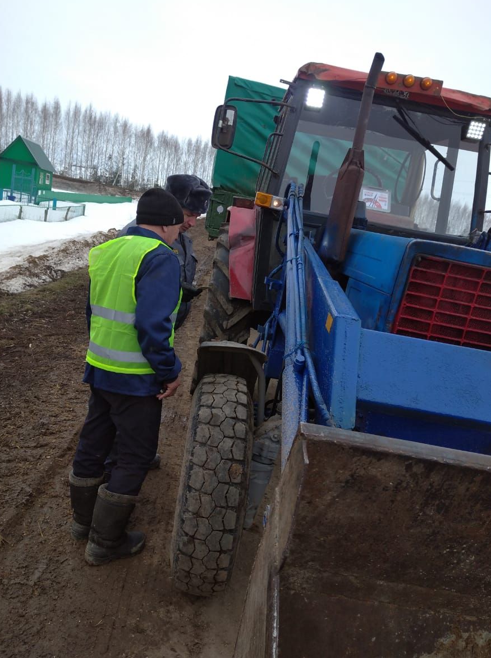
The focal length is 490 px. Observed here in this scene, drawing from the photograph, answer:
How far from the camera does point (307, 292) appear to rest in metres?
2.65

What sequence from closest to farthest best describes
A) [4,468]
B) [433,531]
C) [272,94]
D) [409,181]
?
[433,531], [4,468], [409,181], [272,94]

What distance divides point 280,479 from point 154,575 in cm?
147

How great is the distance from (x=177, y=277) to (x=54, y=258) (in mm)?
9197

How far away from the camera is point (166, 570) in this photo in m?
2.55

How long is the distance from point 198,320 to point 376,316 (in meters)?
5.16

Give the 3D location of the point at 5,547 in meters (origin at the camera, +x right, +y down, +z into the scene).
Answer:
(-1.23, 1.12, 2.47)

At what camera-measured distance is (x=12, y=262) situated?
9374 millimetres

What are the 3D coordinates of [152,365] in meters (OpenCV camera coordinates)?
(-0.45, 0.17, 2.32)

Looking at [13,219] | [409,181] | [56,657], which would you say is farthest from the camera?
[13,219]

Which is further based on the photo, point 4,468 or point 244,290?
point 244,290

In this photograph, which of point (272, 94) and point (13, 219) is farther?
point (13, 219)

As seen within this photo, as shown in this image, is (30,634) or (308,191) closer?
(30,634)

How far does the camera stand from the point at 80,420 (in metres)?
3.82

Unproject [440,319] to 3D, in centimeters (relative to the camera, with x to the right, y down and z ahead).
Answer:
(87, -4, 219)

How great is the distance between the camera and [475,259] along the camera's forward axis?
2127mm

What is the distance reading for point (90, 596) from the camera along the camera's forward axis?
2.31m

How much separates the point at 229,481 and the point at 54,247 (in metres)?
11.5

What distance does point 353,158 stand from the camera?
252 centimetres

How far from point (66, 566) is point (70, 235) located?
14370mm

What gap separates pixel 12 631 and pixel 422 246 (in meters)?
2.42

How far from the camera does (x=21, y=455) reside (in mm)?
3207

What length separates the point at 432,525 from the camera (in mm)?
1278
